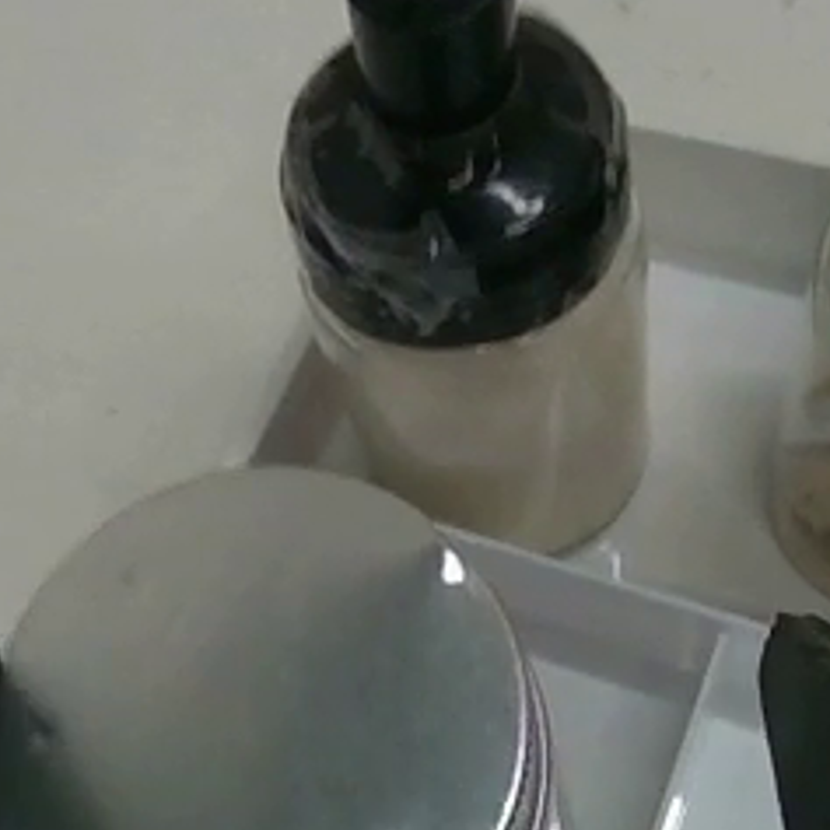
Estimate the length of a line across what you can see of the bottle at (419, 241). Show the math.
Real size: about 5.6 cm
Opposite edges: (299, 260), (635, 209)
Size in pixels = sqrt((635 - 299)^2 + (260 - 209)^2) = 340 px
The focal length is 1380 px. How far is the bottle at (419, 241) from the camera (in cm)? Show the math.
Depth = focal length * real size / size in pixels = 1380 * 5.6 / 340 = 22.7 cm
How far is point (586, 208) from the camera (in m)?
0.218
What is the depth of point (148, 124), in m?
0.388
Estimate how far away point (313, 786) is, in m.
0.133
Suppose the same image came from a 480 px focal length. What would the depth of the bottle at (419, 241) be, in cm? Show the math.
Depth = focal length * real size / size in pixels = 480 * 5.6 / 340 = 7.9 cm
